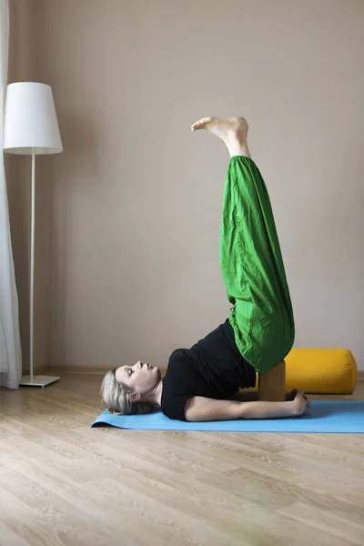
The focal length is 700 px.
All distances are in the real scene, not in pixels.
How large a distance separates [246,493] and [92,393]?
192 centimetres

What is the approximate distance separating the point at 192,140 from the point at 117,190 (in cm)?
59

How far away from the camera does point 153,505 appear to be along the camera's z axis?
6.77ft

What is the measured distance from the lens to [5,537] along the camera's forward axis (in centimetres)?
184

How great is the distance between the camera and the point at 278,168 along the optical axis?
14.9 ft

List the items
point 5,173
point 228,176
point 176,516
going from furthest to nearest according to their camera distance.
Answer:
point 5,173, point 228,176, point 176,516

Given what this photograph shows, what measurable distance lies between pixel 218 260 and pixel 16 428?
1.95m

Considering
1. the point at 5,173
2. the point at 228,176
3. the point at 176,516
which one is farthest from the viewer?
the point at 5,173

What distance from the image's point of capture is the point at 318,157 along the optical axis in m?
4.51

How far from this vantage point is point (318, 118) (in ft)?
14.8

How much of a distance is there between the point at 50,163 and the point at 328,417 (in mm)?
2554

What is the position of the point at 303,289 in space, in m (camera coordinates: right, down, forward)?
(0.79, 0.11, 4.54)

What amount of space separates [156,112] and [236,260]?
1.71 metres

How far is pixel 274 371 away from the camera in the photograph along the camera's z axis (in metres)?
3.28

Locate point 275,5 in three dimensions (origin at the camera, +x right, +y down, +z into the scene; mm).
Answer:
(600, -1723, 4508)

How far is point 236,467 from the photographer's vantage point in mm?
2469

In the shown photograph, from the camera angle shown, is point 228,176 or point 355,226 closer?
point 228,176

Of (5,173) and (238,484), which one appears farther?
(5,173)

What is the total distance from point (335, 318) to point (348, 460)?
80.4 inches

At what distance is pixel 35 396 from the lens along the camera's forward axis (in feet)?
12.7

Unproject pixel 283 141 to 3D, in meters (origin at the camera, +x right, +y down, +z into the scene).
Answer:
(0.65, -0.85, 4.52)

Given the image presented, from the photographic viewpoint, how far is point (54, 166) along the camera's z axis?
4.70 m

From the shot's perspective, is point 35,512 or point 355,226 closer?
point 35,512
